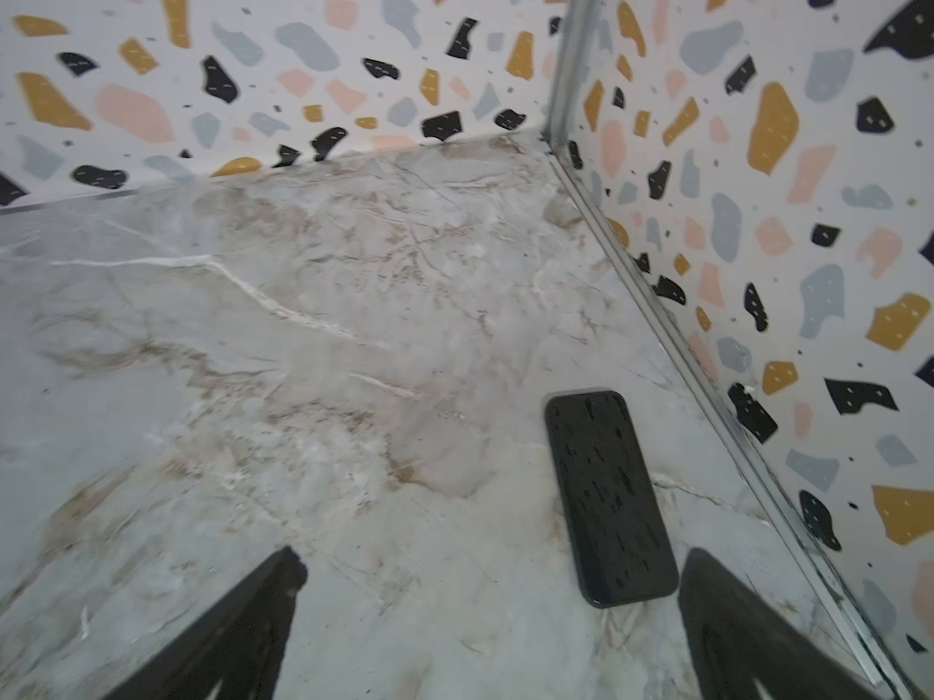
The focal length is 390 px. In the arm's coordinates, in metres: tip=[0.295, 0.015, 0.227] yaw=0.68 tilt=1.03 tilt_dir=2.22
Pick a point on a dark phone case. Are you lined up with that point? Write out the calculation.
Dark phone case: at (616, 528)
Spot straight below the gripper: (472, 595)
Offset right in the image ≈ 0.110 m
Offset up in the image ≈ 0.040 m
Image right, in the arm's axes = (cos(yaw), sin(yaw)) = (cos(0.68), sin(0.68)) = (0.778, 0.629)
Image up, in the arm's axes = (-sin(yaw), cos(yaw)) = (-0.629, 0.778)
Move = offset right × image right + offset up × image up = 0.110 × (0.778, 0.629) + 0.040 × (-0.629, 0.778) = (0.060, 0.100) m
New position = tip + move = (0.295, 0.015) + (0.060, 0.100) = (0.355, 0.115) m
Distance to move = √(0.060² + 0.100²) = 0.117 m
Lined up (within 0.02 m)? 0.117 ≥ 0.02, so no
